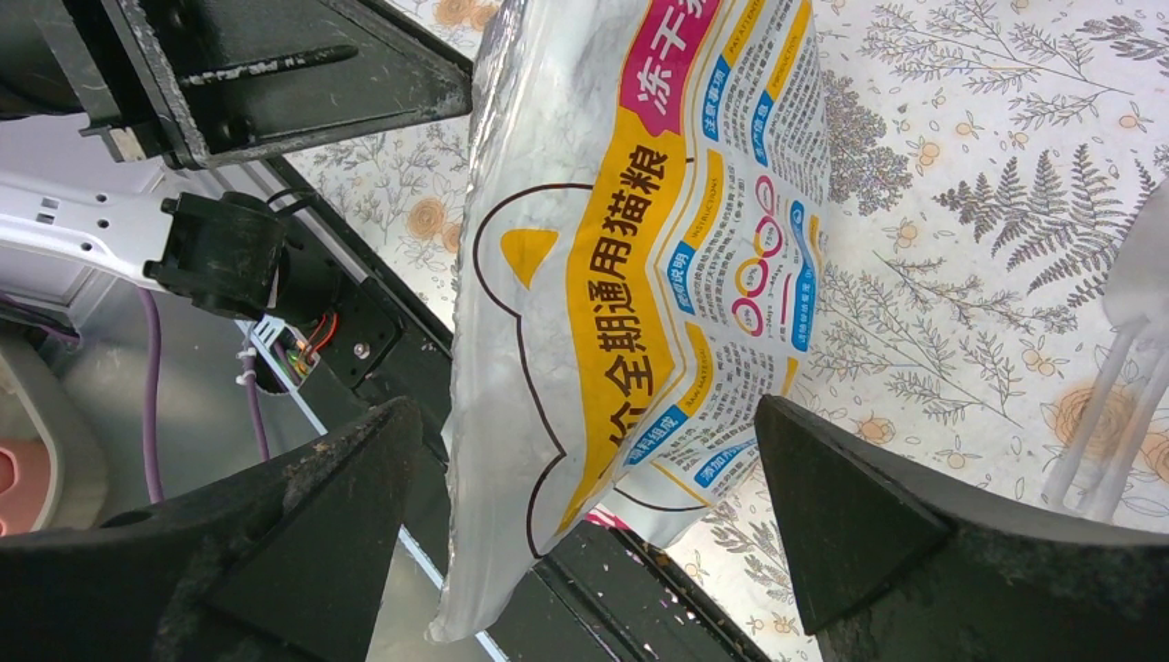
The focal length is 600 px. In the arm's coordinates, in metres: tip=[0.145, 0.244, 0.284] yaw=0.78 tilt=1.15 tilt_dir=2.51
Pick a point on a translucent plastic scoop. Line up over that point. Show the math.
Translucent plastic scoop: at (1137, 276)
Going straight down, the gripper lands at: (658, 435)
Offset right in the picture ~ 0.241 m
Offset up in the picture ~ 0.100 m
Picture right, in the arm's axes = (cos(yaw), sin(yaw)) = (cos(0.78), sin(0.78)) = (0.711, 0.703)
Picture up, in the arm's axes = (-sin(yaw), cos(yaw)) = (-0.703, 0.711)
Move = offset right * picture right + offset up * picture up = 0.241 * (0.711, 0.703) + 0.100 * (-0.703, 0.711) = (0.101, 0.241) m
Goal = tip + move = (0.145, 0.244) + (0.101, 0.241) = (0.246, 0.485) m
Distance to move = sqrt(0.101**2 + 0.241**2) = 0.261 m
Lined up before the move (within 0.02 m)? 0.261 >= 0.02, so no
